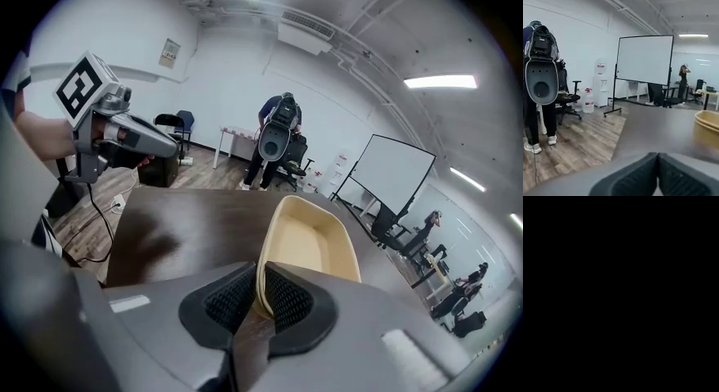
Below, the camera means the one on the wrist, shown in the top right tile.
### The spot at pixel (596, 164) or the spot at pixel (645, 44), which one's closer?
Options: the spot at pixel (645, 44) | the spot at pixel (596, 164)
the spot at pixel (596, 164)

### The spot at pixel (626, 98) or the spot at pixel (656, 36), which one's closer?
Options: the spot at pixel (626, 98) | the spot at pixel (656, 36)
the spot at pixel (656, 36)

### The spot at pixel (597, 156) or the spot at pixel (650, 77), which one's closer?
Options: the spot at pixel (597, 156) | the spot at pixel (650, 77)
the spot at pixel (597, 156)

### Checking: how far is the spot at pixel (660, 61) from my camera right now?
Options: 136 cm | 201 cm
201 cm

